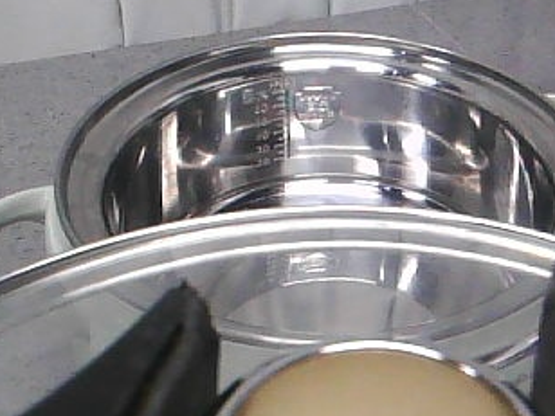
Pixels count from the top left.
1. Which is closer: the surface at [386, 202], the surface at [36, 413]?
the surface at [36, 413]
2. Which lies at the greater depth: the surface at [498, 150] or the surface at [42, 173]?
the surface at [42, 173]
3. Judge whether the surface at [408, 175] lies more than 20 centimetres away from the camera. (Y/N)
Y
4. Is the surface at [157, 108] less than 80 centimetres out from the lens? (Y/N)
Y
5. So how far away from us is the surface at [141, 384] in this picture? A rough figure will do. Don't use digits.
nine centimetres
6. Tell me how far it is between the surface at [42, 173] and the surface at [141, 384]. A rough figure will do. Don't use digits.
fifty-five centimetres
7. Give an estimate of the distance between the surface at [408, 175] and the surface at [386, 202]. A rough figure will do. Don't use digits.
two centimetres
